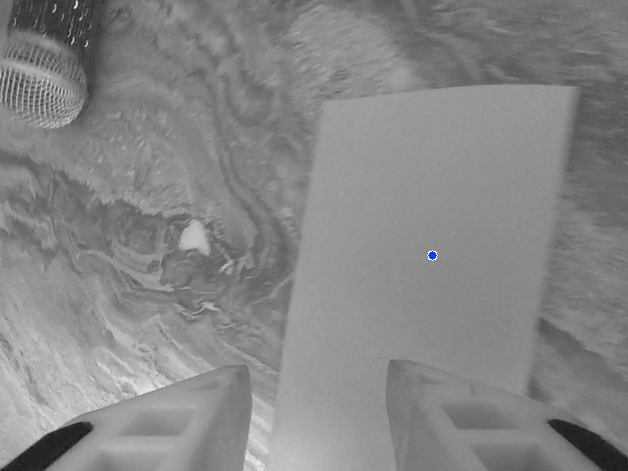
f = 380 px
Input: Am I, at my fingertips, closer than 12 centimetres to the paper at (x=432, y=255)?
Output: Yes
